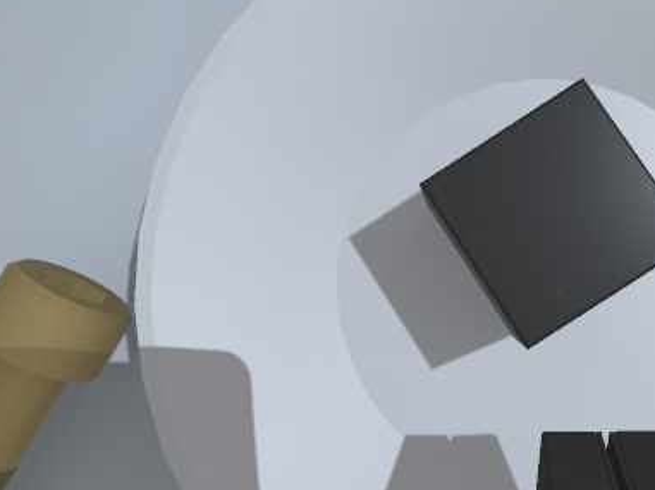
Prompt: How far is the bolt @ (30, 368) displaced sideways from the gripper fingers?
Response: Roughly 0.095 m to the left.

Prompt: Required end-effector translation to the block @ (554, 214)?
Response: Move the gripper 0.005 m to the left, 0.030 m up and 0.026 m forward.

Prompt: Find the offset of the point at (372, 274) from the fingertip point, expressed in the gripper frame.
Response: 0.035 m to the left, 0.004 m up and 0.048 m forward.

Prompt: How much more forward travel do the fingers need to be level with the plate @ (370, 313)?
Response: Roughly 0.043 m.

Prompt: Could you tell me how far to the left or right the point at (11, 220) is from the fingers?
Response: 0.114 m to the left, more or less.

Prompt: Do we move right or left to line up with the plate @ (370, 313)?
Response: Hmm, left.

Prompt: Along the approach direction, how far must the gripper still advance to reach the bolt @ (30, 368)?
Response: Still 0.025 m.

